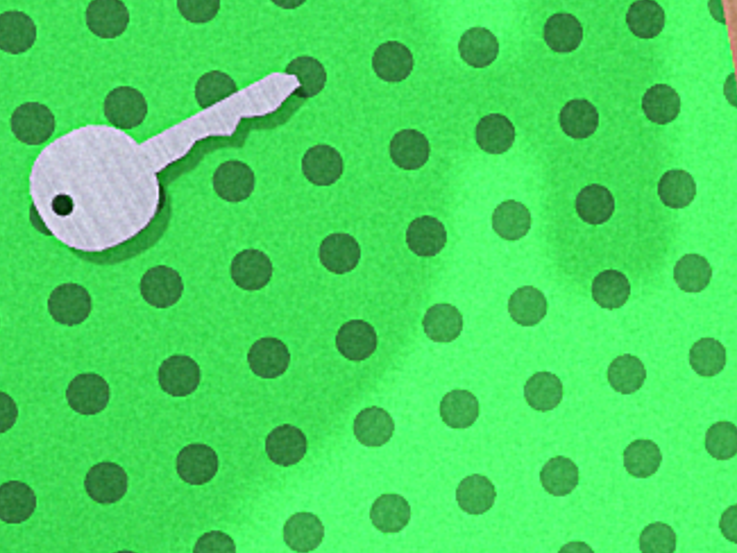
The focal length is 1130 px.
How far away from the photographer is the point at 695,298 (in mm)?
216

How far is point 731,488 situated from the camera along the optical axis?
0.216m

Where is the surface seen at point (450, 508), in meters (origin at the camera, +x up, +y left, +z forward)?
(-0.044, -0.015, 0.211)

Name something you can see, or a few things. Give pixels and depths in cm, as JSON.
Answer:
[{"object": "key", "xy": [130, 168], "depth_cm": 20.4}]

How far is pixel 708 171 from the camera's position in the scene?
0.217 m

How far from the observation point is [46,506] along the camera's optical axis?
0.672 ft

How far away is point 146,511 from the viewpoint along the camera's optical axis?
20.6 centimetres

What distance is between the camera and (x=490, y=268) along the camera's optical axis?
21.3cm

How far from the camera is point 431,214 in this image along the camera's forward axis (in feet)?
0.695

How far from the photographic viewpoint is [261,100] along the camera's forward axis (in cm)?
20.6
